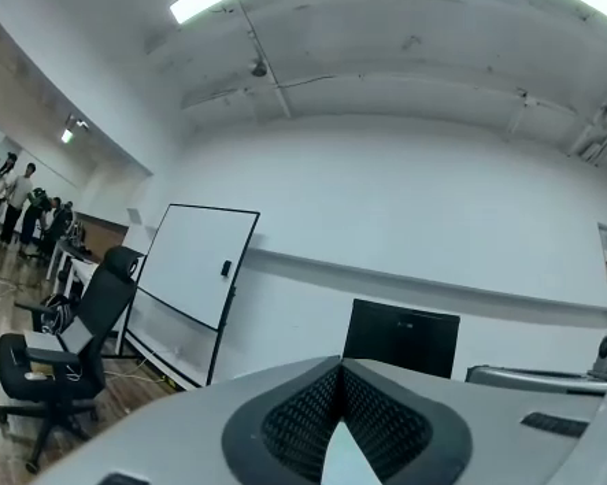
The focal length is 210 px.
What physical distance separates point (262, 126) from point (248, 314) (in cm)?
198.0

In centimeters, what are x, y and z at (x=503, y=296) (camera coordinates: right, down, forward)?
(128.8, 35.1, 93.6)

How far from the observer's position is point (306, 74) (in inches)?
64.70

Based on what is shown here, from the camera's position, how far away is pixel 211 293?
1384mm

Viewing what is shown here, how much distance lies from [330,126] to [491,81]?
146.4 centimetres

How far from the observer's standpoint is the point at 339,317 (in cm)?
132.2

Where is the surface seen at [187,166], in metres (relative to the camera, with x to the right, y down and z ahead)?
(-1.489, -0.952, 2.470)

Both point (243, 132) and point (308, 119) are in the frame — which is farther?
point (243, 132)

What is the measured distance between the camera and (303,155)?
181.5 cm

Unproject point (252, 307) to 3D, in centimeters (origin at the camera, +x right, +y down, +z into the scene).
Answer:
(-40.3, 49.9, 157.6)

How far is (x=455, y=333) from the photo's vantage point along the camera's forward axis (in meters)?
0.55

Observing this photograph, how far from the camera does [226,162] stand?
2.17 m

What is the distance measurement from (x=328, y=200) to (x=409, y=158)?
74.1 cm

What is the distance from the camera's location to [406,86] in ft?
4.53

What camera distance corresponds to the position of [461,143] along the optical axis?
1.34 metres

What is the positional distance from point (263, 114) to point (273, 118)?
125 millimetres

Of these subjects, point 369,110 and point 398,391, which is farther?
point 369,110

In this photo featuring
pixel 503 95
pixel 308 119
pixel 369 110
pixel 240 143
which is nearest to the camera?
pixel 503 95

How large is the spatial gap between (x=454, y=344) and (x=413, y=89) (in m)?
1.91

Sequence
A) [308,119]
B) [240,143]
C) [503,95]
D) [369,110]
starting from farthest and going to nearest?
[240,143] → [308,119] → [369,110] → [503,95]

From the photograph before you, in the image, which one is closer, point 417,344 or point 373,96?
point 417,344

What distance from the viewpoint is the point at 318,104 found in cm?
189.3

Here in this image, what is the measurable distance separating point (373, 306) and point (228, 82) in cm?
284.9
